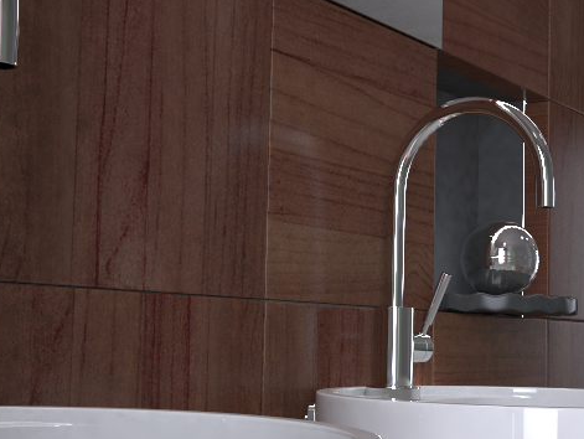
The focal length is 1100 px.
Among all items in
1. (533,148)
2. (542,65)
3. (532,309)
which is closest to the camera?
(533,148)

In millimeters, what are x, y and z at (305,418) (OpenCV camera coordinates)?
(13, 193, 1062)

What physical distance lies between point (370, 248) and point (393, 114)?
0.16 meters

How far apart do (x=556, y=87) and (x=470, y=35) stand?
257 millimetres

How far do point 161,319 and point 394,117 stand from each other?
1.42 feet

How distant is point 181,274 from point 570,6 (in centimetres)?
94

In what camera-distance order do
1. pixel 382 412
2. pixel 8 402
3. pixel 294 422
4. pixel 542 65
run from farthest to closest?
pixel 542 65, pixel 382 412, pixel 8 402, pixel 294 422

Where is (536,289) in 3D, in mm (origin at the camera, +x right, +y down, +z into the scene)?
(352, 101, 1567)

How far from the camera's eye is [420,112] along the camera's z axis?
1.30 meters

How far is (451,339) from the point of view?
4.37 feet

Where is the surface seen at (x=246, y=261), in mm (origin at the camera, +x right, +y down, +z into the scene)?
(-43, 39, 1038)

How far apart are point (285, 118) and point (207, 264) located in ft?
0.61

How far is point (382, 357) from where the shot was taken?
1.13 metres

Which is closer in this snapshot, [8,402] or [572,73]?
[8,402]

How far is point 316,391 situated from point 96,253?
27 cm

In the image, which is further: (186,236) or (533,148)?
(533,148)

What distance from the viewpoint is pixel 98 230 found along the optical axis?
0.90m

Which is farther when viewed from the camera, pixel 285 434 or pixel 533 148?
pixel 533 148

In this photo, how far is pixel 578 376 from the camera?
1625 millimetres

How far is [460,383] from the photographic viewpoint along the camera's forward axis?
4.42ft

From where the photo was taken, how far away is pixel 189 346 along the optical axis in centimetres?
97

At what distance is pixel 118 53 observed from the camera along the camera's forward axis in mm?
924

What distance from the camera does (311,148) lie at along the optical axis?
1127 mm
